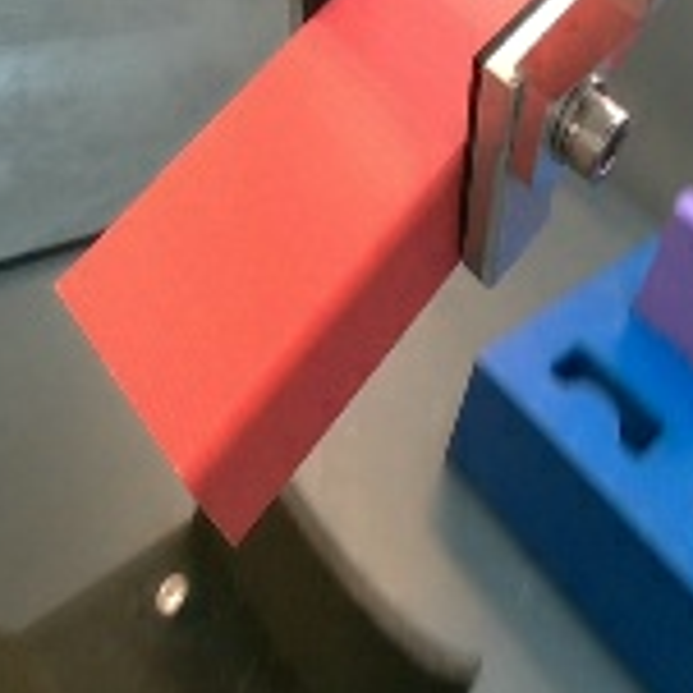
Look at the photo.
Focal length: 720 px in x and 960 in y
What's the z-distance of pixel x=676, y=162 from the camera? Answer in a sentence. Along the camera's viewing axis, pixel x=676, y=162 is 21.2in out.
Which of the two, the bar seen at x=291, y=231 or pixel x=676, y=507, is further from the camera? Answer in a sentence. In this photo, of the bar seen at x=291, y=231 and pixel x=676, y=507, the more distant one is pixel x=676, y=507.
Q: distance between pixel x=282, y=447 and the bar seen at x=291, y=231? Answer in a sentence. The distance from pixel x=282, y=447 to the bar seen at x=291, y=231 is 1.0in.
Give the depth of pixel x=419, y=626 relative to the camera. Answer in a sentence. Seen from the camera, pixel x=419, y=626 lies at a depth of 11.5in.
